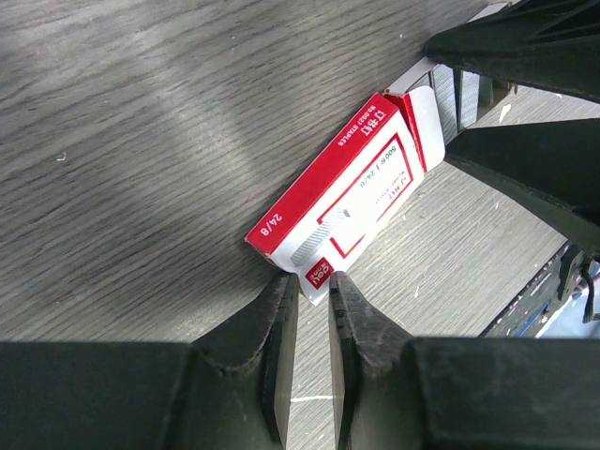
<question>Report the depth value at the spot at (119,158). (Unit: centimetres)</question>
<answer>9.8</answer>
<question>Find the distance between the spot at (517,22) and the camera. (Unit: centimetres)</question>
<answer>12.7</answer>
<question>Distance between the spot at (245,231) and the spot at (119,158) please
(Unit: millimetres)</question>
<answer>45</answer>
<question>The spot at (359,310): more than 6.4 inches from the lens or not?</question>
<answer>No</answer>
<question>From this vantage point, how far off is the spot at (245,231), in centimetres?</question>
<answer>13.1</answer>
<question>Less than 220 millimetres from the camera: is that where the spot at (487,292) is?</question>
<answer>No</answer>
